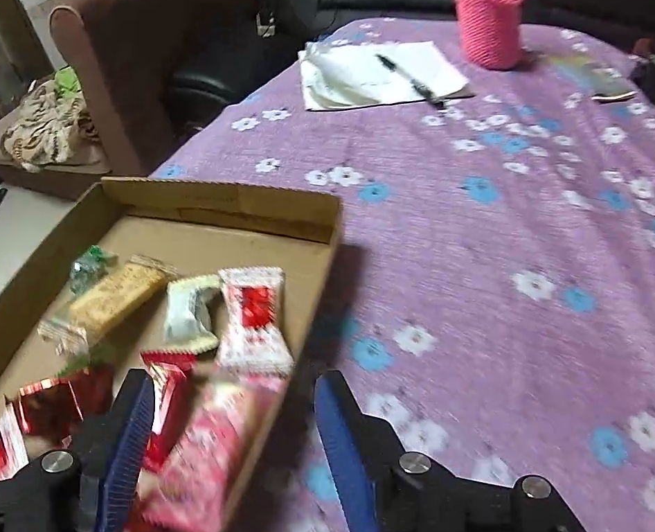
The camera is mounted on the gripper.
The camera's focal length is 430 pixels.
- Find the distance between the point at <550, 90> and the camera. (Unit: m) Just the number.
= 0.407
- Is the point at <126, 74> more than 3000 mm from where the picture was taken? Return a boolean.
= False
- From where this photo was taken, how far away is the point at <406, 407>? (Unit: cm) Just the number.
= 20.7
